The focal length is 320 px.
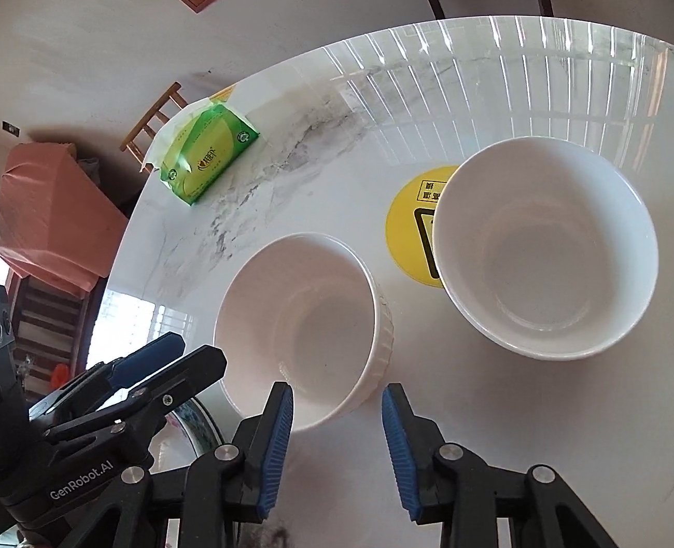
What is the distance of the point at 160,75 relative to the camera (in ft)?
3.426

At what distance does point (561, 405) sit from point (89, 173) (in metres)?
2.440

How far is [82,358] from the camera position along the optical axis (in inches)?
67.04

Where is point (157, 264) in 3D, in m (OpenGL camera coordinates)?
(-0.255, 0.020, -0.407)

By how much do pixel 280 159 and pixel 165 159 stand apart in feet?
0.568

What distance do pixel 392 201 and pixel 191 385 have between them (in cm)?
19.1

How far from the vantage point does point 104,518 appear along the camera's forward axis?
4.1 centimetres

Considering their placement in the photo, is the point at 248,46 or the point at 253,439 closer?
the point at 253,439

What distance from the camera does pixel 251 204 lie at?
33.3cm

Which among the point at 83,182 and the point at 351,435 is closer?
the point at 351,435

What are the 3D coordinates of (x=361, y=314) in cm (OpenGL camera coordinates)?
(1.7, -2.8, -22.1)

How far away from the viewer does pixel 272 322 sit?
22.4 centimetres

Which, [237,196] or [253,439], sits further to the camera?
[237,196]

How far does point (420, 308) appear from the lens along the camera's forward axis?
0.662 feet

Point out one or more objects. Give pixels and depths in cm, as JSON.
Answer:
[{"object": "yellow sticker", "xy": [410, 227], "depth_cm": 22.7}, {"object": "smooth bowl", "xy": [543, 248], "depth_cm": 17.1}]

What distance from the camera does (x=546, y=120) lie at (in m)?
0.200

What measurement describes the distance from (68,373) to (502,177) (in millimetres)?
2815

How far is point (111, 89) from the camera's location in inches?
42.86
